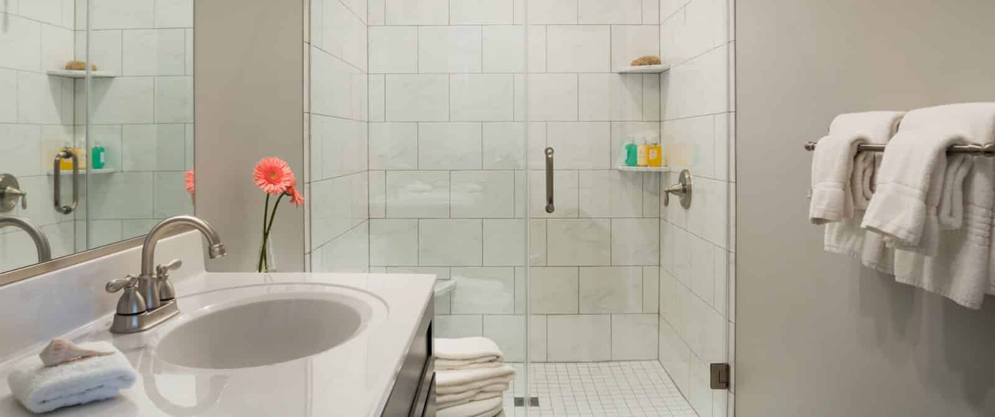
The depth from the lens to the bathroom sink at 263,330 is 1162 mm.
